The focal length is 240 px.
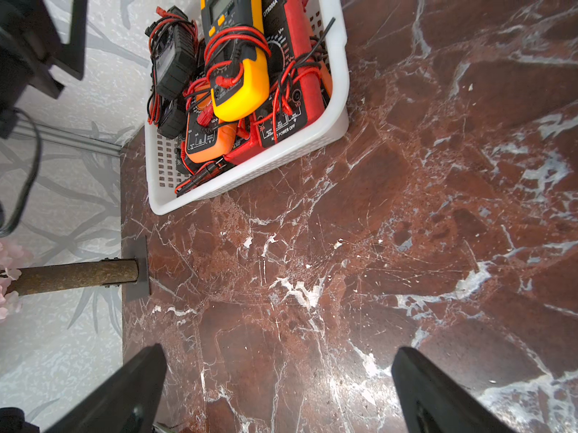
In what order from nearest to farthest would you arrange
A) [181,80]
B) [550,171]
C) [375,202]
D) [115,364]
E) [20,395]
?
[550,171] → [375,202] → [181,80] → [20,395] → [115,364]

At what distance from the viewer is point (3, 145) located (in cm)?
60.0

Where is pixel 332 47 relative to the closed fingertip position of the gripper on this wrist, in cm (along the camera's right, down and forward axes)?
(4.1, -18.3, 11.2)

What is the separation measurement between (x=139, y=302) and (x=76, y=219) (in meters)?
0.328

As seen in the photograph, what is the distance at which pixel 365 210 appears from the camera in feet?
0.952

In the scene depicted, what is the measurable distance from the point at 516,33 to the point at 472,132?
8.1 centimetres

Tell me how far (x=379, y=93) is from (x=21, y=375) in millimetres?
946

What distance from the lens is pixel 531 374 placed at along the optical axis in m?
0.206

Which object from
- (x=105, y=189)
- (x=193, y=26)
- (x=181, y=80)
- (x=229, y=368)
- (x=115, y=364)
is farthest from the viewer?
(x=105, y=189)

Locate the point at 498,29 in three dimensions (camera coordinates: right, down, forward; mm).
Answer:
(187, -157, 231)

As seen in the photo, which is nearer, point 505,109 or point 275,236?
point 505,109

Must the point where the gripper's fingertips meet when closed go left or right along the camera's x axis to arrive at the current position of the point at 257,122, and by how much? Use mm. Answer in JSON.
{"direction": "left", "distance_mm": 33}

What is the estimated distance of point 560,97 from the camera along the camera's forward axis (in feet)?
0.677

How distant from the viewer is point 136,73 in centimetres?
55.2

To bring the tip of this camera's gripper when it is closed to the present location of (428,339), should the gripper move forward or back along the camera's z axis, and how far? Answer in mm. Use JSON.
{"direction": "forward", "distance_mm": 152}

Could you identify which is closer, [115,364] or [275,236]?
[275,236]

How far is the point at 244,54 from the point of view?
0.226 meters

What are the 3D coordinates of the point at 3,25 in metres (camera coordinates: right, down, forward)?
(-0.145, -0.091, 0.116)

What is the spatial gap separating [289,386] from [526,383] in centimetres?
25.0

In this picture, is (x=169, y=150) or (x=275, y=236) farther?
(x=169, y=150)

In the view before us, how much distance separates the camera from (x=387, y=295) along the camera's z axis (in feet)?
0.889

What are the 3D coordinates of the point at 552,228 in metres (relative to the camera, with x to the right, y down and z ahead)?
(0.207, 0.009, 0.204)

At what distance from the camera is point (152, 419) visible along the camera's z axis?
8.3cm

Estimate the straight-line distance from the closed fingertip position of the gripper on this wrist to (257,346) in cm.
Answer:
31.6

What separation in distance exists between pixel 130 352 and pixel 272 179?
2.054 feet

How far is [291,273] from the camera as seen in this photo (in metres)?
0.346

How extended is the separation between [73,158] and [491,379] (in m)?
1.019
